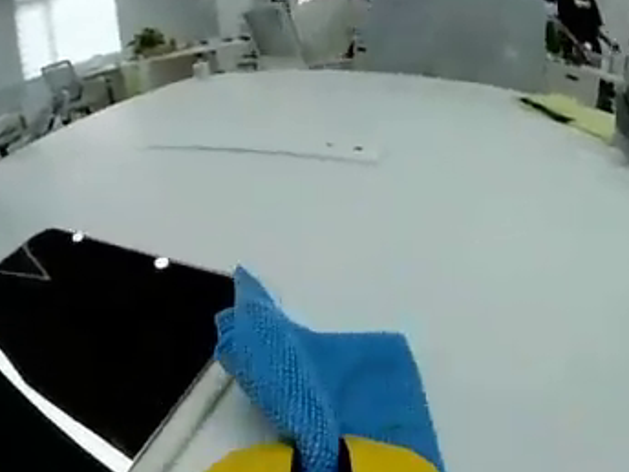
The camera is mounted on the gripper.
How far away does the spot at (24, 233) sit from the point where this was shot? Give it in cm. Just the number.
28.3
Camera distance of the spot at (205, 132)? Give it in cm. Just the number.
47.6
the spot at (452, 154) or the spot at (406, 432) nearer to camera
spot at (406, 432)
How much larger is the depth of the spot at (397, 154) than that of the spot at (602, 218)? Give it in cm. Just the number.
11.1
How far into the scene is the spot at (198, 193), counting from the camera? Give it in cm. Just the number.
31.3
